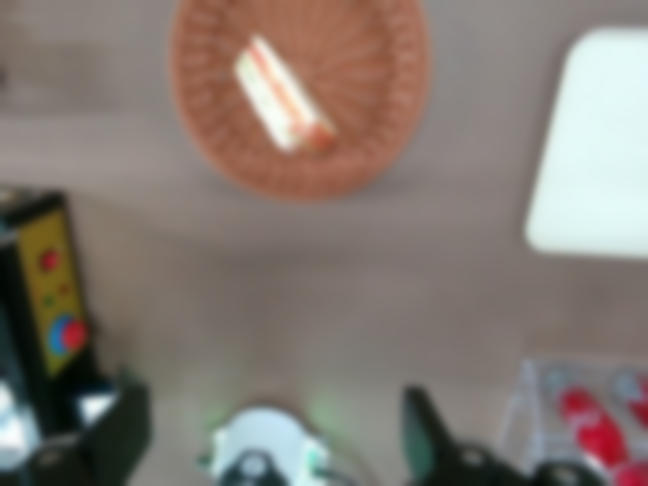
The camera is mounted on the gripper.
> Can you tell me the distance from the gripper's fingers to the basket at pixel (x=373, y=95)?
Estimated at 43.7 centimeters.
